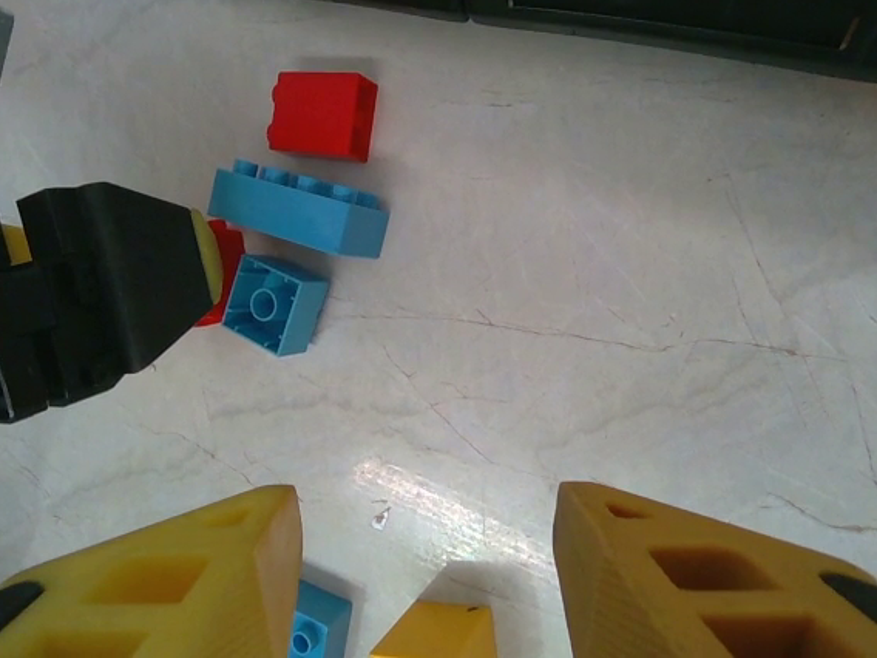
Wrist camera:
- Which is safer from a crop that removes the top part of the photo, the yellow-orange brick @ (436, 629) or the small blue brick @ (272, 303)?
- the yellow-orange brick
- To reach the small blue brick @ (272, 303) from the image centre, should the gripper move towards or away from the image's right edge?
- away from
- Which half of the photo, right or left, would you crop off to keep the small blue brick @ (272, 303)?
- right
- If you slide a card upward over the picture from the bottom, which of the small blue brick @ (272, 303) or the yellow-orange brick @ (436, 629) disappears sooner?
- the yellow-orange brick
